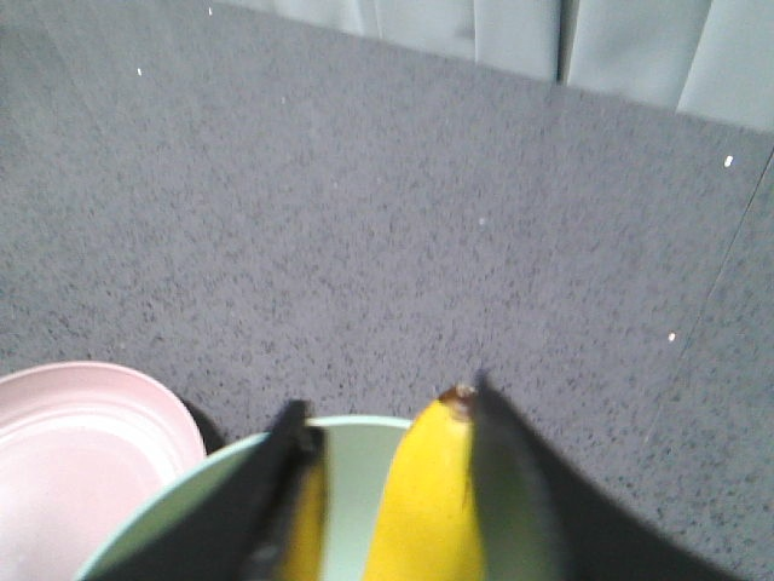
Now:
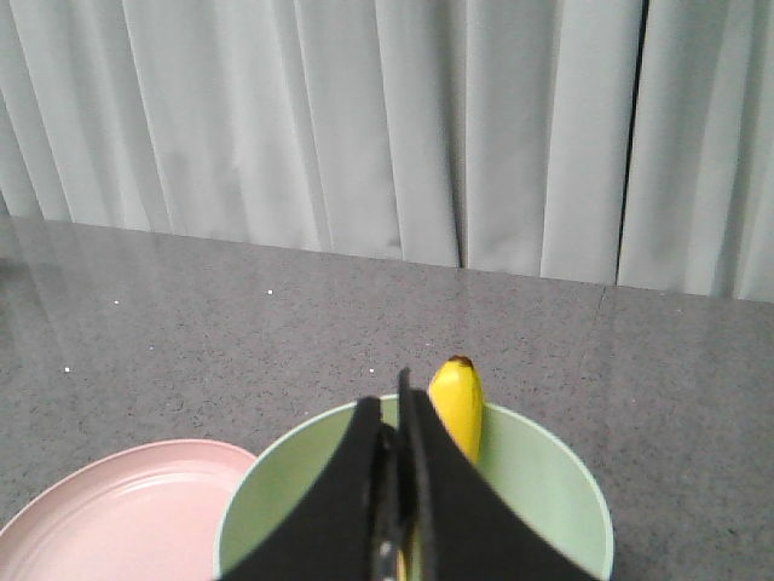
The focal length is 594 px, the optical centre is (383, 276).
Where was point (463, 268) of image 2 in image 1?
[561, 83]
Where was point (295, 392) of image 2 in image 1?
[283, 281]
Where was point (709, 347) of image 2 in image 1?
out of view
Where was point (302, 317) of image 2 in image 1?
[318, 150]
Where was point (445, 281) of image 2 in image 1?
[529, 105]
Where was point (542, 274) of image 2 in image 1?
[681, 105]
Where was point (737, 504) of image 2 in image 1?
out of view
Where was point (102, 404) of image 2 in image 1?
[43, 263]
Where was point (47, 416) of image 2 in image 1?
out of view
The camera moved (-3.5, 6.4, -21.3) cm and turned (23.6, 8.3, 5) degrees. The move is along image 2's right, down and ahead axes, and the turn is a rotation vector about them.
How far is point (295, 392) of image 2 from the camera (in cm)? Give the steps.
Match in image 1: (283, 281)
Lens distortion: small
Corrected for the turn = (283, 281) rotated by (-23.6, -8.3, -5) degrees = (188, 562)
Shift in y = 562 - 392 = 170 px
Pixels from centre = 562 - 276 = 286 px
Depth = (focal length · move down - pixels from centre · move ahead) / shift = (594 · 6.4 - 286 · (-21.3)) / 170 = (3801.6 - (-6091.8)) / 170 = 9893.4 / 170 = 58.2 cm
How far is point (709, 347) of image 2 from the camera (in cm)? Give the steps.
Match in image 1: out of view, so can't triangulate
Depth by eye ≈ 59.2 cm
